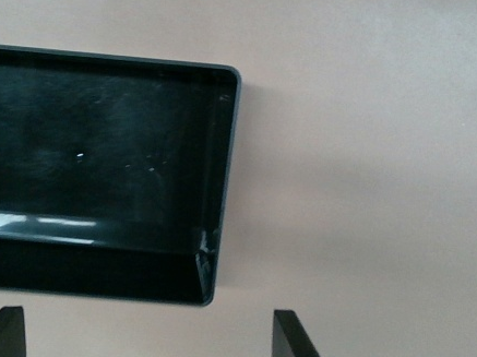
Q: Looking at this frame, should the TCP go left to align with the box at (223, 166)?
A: No.
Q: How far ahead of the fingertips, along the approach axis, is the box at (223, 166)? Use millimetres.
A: 270 millimetres.
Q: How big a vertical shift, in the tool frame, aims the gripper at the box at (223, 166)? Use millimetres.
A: Up: 29 millimetres.
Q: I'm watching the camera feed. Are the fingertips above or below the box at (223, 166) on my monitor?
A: Below.
